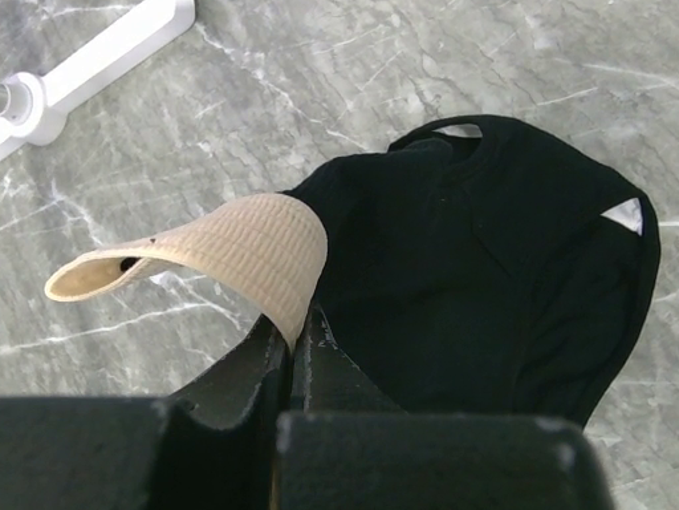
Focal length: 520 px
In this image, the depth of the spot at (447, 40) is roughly 31.7 cm.
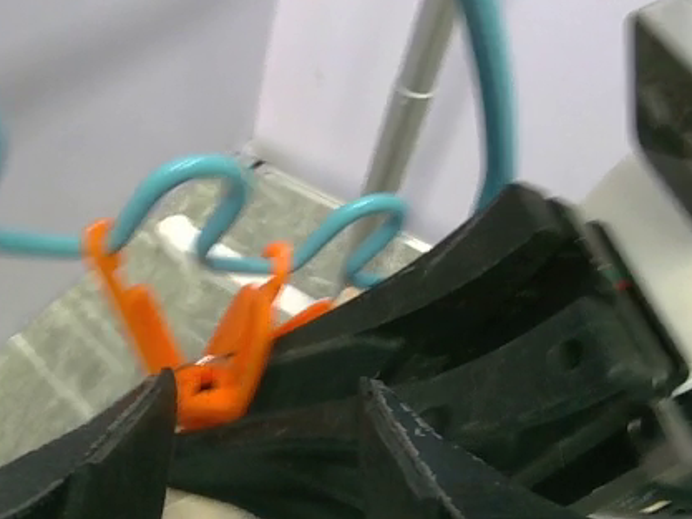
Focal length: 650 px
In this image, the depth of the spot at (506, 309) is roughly 16.2 cm.
